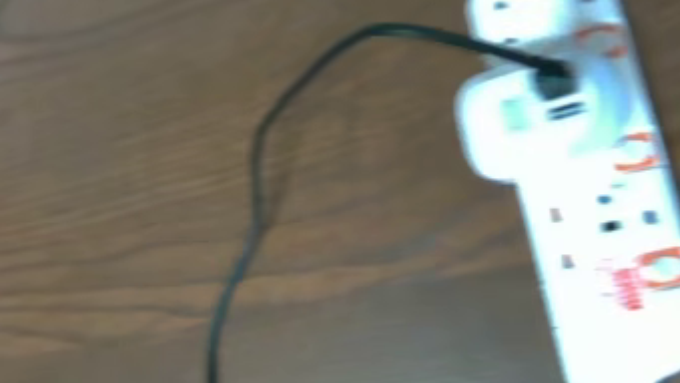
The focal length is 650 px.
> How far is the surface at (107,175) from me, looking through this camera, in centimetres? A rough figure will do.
Roughly 44 cm.
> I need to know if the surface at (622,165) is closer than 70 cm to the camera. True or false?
True.
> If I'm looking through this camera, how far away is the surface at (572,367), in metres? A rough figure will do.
Roughly 0.29 m.
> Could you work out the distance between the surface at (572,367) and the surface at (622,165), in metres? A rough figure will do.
Roughly 0.10 m.
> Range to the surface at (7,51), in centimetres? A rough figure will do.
Roughly 49 cm.
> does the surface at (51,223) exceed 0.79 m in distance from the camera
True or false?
False.
